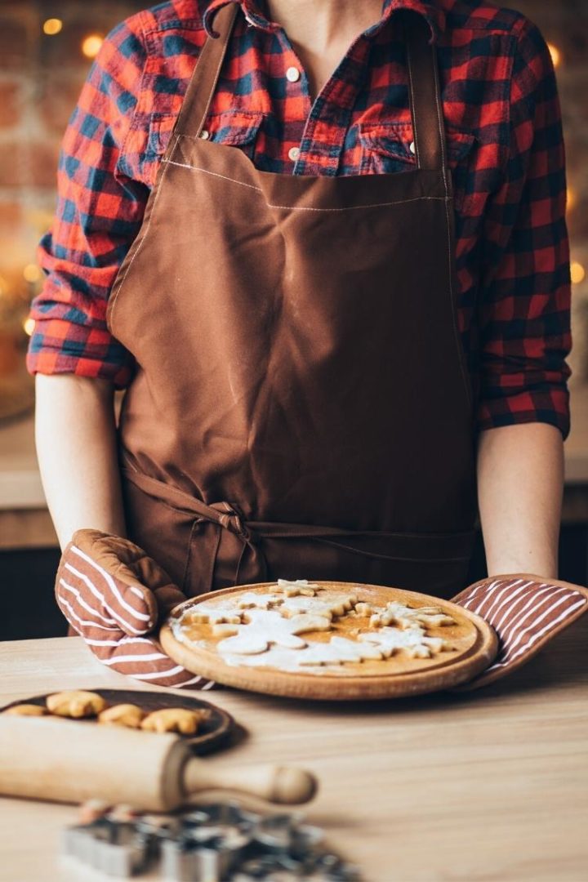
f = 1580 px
Checking the metal cookie cutter seen at x=107, y=846 against the apron waist tie, the farther from the camera turns out to be the apron waist tie.
The striped oven mitt seen at x=121, y=607 appears at a camera distance of 124 cm.
Looking at the point at x=16, y=506 and the point at x=334, y=410, the one further back is the point at x=16, y=506.
